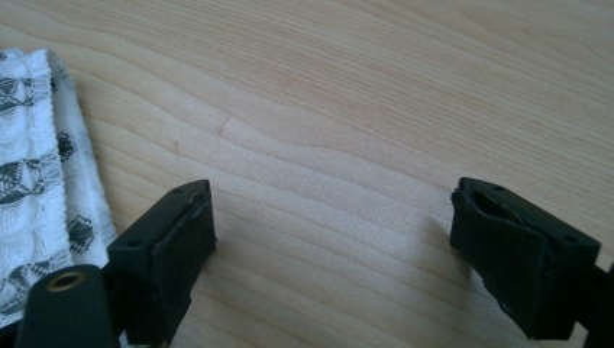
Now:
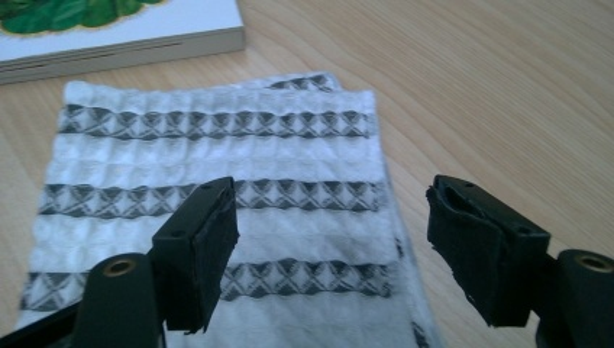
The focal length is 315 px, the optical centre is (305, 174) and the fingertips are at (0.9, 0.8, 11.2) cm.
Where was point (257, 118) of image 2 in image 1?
out of view
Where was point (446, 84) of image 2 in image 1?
[190, 22]
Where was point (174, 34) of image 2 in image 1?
out of view
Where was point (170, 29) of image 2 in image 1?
out of view
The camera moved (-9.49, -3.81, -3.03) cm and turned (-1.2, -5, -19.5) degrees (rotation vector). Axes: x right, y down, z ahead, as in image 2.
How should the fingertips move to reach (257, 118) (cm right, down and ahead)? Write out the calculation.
In image 1: out of view, so can't triangulate
Depth by eye ≈ 15.9 cm
Right of the camera = (x − centre x) × depth ÷ focal length = (257 − 305) × 15.9 ÷ 315 = -2.4 cm
Down from the camera = (y − centre y) × depth ÷ focal length = (118 − 174) × 15.9 ÷ 315 = -2.8 cm
From the fingertips = (right, down, depth) − fingertips = (-2.4, -2.8, 15.9) − (0.9, 0.8, 11.2) = (-3.3, -3.6, 4.7) cm
Between the fingers? no
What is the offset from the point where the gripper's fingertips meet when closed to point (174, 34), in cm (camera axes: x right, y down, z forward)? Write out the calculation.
In image 1: out of view, so can't triangulate
Depth by eye ≈ 17.1 cm
Right of the camera = (x − centre x) × depth ÷ focal length = (174 − 305) × 17.1 ÷ 315 = -7.1 cm
Down from the camera = (y − centre y) × depth ÷ focal length = (34 − 174) × 17.1 ÷ 315 = -7.6 cm
From the fingertips = (right, down, depth) − fingertips = (-7.1, -7.6, 17.1) − (0.9, 0.8, 11.2) = (-8.0, -8.4, 5.9) cm
Between the fingers? no
